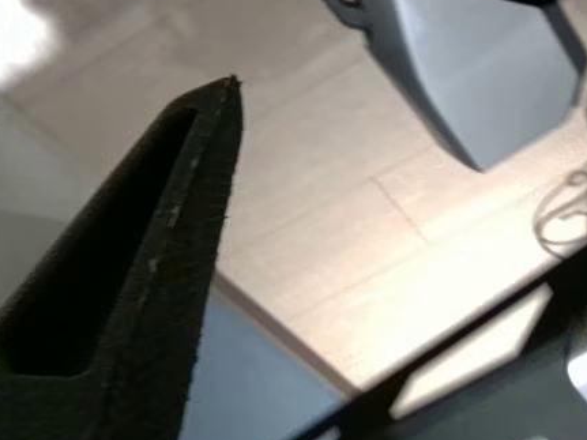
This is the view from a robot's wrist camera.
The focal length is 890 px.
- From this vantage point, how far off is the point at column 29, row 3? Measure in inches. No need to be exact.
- Its depth is about 9 inches.
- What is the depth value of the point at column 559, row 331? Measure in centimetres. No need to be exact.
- It's about 33 centimetres away.
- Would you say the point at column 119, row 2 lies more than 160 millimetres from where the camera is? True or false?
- true
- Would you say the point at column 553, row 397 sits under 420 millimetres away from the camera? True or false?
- true
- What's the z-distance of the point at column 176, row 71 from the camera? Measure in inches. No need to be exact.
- 45 inches from the camera.
